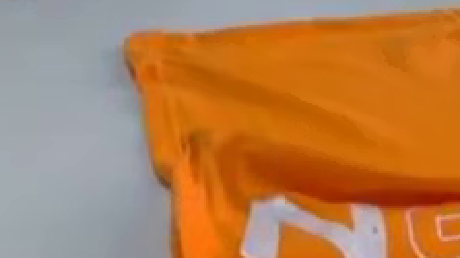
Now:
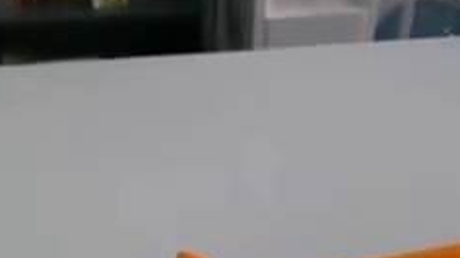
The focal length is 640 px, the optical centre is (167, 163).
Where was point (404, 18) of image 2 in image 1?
out of view
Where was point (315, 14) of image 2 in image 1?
out of view
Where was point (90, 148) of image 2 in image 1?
[69, 34]
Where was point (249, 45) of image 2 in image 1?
hidden
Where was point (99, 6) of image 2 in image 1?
out of view
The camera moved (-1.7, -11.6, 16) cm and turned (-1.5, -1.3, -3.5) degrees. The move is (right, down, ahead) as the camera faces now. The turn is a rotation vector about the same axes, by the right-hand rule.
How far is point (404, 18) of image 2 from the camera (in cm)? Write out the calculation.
Same point in image 1: out of view, so can't triangulate
Estimated depth: about 162.4 cm
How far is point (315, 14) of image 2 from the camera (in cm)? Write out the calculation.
Same point in image 1: out of view, so can't triangulate
Estimated depth: about 146.2 cm
